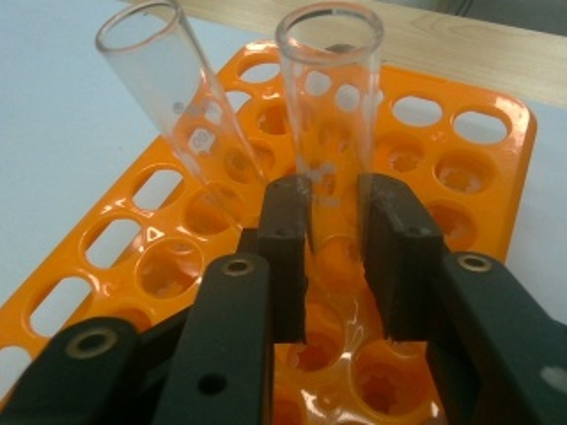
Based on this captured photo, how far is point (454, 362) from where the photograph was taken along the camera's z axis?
68mm

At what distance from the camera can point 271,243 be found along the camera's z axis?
0.250 feet

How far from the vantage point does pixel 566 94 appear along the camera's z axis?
22.4cm

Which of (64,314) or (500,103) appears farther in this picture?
(64,314)

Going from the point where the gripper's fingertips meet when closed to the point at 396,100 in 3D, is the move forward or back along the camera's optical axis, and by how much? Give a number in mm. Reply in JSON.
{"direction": "forward", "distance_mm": 32}

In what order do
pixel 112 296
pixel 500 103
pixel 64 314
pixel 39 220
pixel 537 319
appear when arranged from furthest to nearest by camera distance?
pixel 39 220, pixel 64 314, pixel 500 103, pixel 112 296, pixel 537 319

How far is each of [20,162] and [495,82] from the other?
28.7 centimetres

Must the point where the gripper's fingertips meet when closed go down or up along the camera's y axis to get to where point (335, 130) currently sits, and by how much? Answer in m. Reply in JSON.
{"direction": "up", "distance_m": 0.020}

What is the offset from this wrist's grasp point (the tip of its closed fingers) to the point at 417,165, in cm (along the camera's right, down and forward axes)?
(2.9, -2.2, 1.4)

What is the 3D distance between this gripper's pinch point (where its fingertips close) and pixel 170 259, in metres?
0.050

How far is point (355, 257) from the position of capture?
0.091m

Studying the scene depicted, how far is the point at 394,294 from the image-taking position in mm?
76

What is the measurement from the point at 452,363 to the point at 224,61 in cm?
23.5

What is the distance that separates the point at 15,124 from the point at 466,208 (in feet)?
0.854

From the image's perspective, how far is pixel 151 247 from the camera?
0.395 ft

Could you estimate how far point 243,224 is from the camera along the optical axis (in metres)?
0.106

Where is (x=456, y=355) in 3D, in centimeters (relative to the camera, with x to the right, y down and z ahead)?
(3.1, 2.6, 6.8)

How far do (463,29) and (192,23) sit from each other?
198 mm

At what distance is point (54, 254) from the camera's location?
12.4cm

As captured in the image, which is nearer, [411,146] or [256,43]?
[411,146]

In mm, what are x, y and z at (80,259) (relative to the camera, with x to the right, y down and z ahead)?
(-62, 14, 121)

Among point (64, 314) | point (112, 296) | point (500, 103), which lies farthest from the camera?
point (64, 314)

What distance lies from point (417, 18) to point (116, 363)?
315 mm

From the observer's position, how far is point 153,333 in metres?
0.068

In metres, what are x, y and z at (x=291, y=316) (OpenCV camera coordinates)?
(0.002, 0.021, 0.078)

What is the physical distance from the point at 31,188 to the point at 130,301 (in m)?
0.140

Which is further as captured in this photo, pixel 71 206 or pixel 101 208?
pixel 71 206
